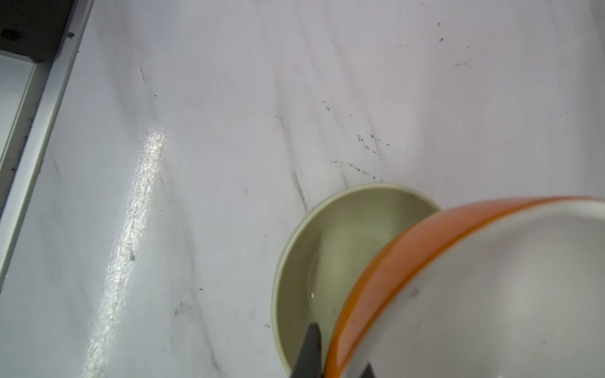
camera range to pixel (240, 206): 206 millimeters
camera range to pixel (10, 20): 189 millimeters
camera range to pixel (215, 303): 200 millimeters
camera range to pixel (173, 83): 206 millimeters
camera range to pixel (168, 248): 198 millimeters
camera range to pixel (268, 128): 212 millimeters
